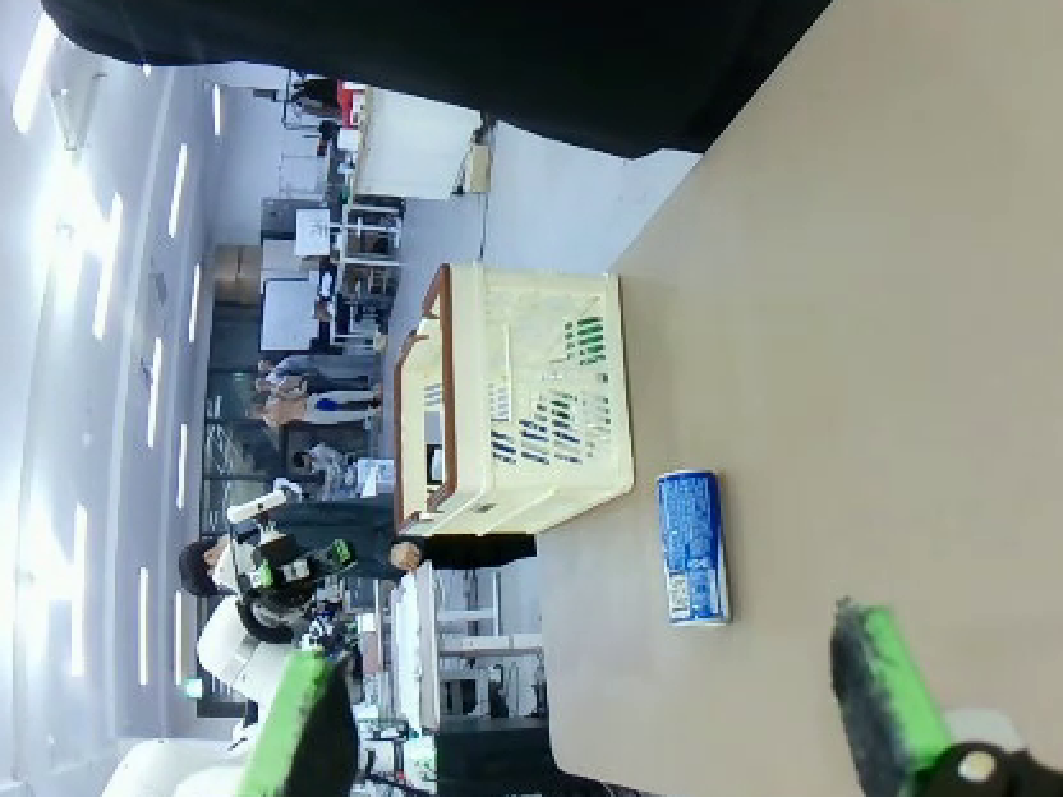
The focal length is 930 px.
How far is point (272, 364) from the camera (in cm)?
522.1
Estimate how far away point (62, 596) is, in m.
3.76
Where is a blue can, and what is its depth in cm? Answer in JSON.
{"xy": [691, 504], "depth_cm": 77.1}
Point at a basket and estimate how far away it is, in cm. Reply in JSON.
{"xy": [514, 425], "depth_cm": 94.8}
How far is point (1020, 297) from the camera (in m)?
0.47
